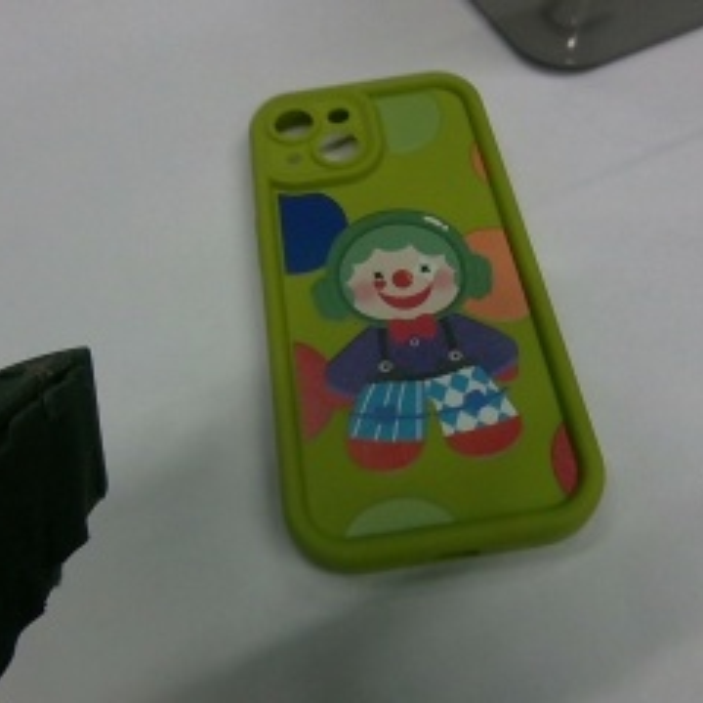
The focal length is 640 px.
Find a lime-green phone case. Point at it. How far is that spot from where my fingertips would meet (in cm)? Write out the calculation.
Where the fingertips would meet: pixel (408, 394), depth ≈ 11.4 cm
Lime-green phone case: pixel (443, 467), depth ≈ 15.1 cm
Ahead = object depth - fingertip depth = 15.1 - 11.4 = 3.7 cm
Right of the fingertips ≈ 1.2 cm
Down from the fingertips ≈ 2.0 cm
Distance = √(ahead² + right² + down²) = √(3.7² + 1.2² + 2.0²) = 4.4 cm
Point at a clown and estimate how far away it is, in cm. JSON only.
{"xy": [426, 358], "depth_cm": 16.4}
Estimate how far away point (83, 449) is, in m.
0.081
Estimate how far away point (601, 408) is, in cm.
16.6
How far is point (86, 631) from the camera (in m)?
0.150
